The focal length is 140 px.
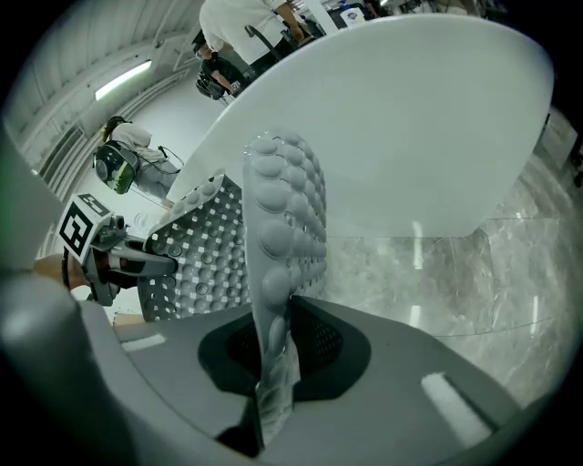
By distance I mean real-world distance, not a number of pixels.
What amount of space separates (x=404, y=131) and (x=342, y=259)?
45.6cm

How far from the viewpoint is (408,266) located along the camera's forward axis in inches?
14.70

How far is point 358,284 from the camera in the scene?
44.5 cm

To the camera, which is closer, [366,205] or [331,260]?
[366,205]

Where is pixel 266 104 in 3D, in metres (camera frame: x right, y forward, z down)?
(-0.041, 0.177, -0.207)

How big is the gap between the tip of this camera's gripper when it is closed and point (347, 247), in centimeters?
47.7

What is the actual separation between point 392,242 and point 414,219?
0.14 meters

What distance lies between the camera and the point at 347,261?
502 mm

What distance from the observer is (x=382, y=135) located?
16.7 cm

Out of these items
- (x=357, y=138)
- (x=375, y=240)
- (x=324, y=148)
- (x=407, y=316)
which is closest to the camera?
(x=357, y=138)

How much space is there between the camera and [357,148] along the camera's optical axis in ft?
0.67

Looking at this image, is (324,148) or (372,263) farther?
(372,263)

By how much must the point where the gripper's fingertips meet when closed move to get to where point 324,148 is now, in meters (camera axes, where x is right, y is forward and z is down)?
(0.067, 0.120, -0.202)

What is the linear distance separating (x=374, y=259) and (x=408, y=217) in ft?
0.63

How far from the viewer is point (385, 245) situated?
44.5 centimetres

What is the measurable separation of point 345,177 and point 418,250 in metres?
0.38

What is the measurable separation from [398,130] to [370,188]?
144 millimetres

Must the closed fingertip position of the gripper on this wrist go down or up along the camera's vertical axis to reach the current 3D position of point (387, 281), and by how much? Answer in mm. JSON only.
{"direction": "down", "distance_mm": 120}

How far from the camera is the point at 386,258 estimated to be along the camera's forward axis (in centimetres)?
42.5

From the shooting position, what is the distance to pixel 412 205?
0.908 ft

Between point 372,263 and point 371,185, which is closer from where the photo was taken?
point 371,185

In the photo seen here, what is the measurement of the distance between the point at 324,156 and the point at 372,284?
431 millimetres

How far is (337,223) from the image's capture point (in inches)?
18.34

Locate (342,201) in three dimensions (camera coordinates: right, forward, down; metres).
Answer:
(0.135, 0.354, -0.078)

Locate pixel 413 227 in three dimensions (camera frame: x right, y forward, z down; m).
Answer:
(0.380, 0.351, -0.008)

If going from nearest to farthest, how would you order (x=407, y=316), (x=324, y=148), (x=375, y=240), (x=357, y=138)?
(x=357, y=138) → (x=324, y=148) → (x=407, y=316) → (x=375, y=240)
